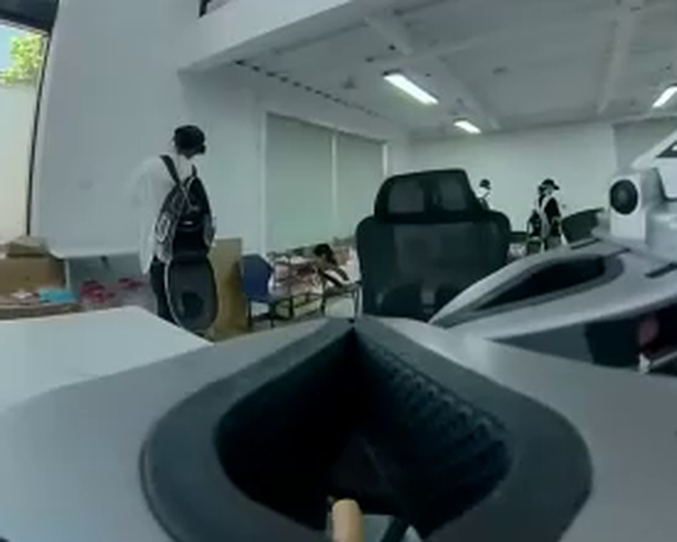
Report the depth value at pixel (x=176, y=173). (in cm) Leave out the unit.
206.7
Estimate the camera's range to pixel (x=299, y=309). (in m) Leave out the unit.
4.336
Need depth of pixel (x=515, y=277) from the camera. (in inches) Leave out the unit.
7.2
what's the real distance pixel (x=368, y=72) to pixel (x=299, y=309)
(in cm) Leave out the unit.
283.7
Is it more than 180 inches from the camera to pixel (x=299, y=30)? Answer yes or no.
no
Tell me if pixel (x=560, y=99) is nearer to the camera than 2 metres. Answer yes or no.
no
